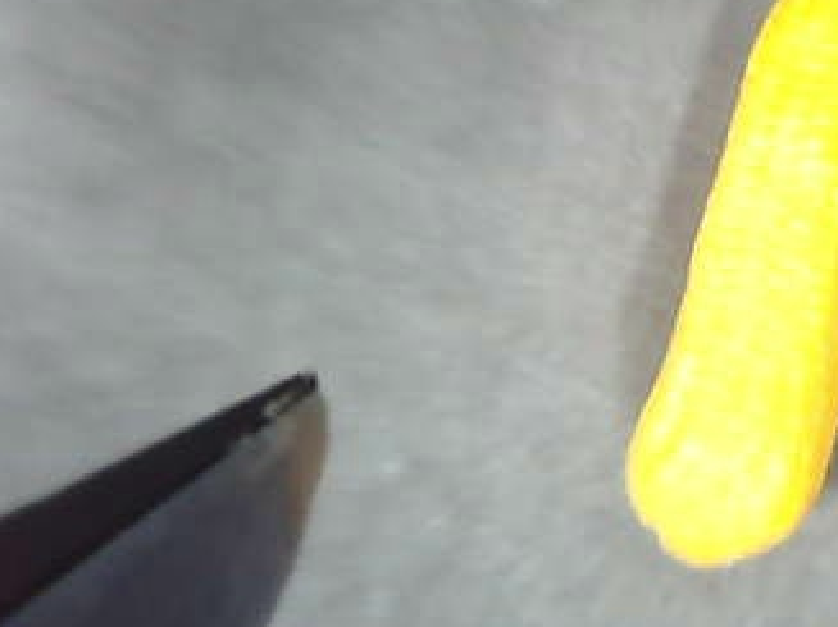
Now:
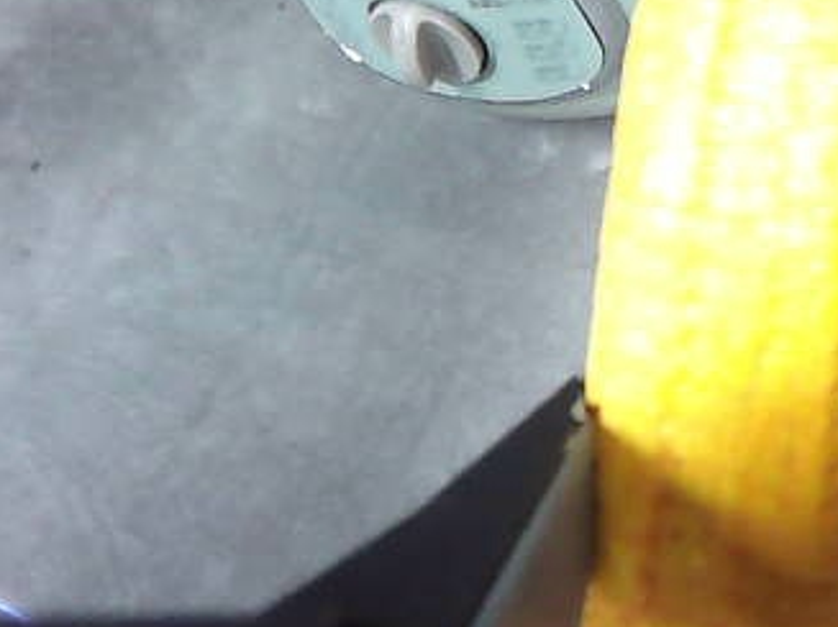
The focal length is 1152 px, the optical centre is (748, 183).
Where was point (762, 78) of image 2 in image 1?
moved
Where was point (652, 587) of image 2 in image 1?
moved
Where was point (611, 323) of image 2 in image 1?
moved
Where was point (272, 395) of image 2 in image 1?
[56, 321]
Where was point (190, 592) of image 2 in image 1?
hidden
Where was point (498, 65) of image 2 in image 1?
out of view
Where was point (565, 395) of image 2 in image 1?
on the gripper
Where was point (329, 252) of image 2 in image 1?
[98, 118]
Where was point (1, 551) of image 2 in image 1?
out of view
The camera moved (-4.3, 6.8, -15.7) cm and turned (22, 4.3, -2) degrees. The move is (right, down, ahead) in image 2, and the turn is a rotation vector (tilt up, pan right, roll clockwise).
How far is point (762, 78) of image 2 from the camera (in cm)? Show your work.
Same point in image 1: it moved, so can't triangulate
Depth ~ 11.2 cm
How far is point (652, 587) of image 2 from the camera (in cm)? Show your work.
Same point in image 1: it moved, so can't triangulate
Depth ~ 11.6 cm
